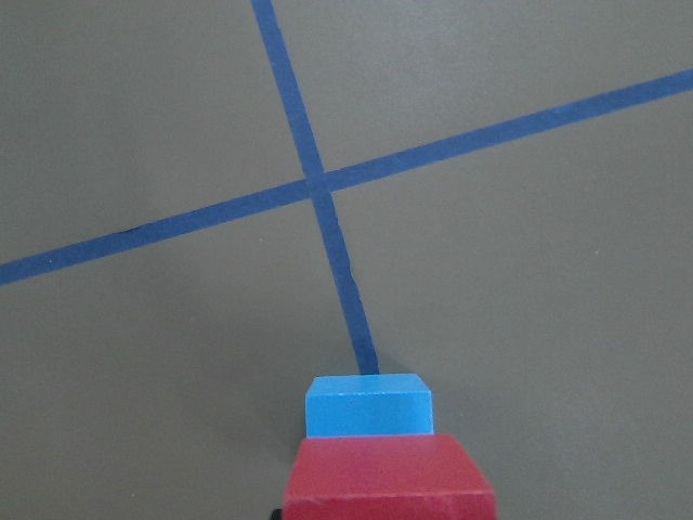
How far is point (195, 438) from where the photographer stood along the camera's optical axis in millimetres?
238

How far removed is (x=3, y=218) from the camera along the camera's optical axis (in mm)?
249

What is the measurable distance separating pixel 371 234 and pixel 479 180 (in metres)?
0.059

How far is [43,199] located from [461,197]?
207mm

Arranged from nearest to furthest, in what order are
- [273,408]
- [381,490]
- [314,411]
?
[381,490] → [314,411] → [273,408]

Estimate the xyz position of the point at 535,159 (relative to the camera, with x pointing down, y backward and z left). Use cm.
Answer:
(-5.0, -24.7, -9.3)

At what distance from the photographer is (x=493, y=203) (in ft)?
0.806

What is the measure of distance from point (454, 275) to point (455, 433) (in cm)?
7.5

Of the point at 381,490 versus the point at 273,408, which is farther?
the point at 273,408

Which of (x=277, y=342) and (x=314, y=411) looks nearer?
(x=314, y=411)

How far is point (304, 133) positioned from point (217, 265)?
0.257 feet

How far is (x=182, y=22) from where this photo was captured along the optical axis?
25.6 centimetres

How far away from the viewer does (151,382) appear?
0.791 feet

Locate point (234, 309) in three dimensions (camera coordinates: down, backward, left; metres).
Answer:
(0.023, -0.243, 0.054)

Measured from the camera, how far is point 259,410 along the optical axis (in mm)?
239

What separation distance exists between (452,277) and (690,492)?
148 millimetres

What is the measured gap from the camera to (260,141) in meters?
0.250

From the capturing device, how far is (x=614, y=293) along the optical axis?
241 mm

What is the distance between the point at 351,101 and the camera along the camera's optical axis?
251 mm

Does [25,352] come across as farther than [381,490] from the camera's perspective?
Yes

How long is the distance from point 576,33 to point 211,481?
0.283 meters

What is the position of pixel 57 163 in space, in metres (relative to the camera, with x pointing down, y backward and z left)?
(-0.050, -0.251, 0.144)

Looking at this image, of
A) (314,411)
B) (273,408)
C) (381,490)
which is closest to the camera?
(381,490)
